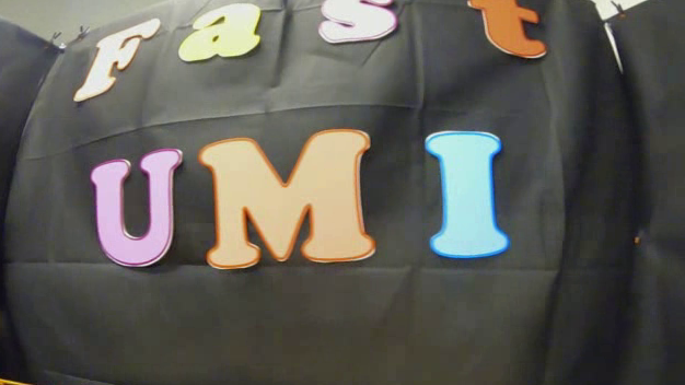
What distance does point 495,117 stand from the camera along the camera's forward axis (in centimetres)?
71.3

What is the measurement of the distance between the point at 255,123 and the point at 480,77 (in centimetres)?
49.4

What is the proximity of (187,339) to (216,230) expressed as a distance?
285 millimetres

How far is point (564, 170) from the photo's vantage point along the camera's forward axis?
2.178 ft

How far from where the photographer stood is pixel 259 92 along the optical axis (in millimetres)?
795

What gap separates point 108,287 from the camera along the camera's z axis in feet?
2.416

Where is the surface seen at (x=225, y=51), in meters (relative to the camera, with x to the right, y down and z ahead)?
(-0.292, -0.437, 0.847)

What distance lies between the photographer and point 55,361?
72.0 centimetres

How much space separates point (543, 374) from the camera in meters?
0.595

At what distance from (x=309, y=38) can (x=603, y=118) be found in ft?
2.340

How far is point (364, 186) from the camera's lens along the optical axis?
0.712m

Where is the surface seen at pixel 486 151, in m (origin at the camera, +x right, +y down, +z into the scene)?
(0.284, -0.110, 0.696)

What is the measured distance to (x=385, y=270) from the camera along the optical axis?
67.4cm

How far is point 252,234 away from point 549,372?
28.58 inches

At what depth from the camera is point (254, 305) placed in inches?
27.05

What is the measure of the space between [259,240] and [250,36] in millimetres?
605

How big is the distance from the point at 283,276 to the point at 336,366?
0.780 feet

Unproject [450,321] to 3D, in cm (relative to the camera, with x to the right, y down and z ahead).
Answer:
(21.3, 27.5, 63.9)
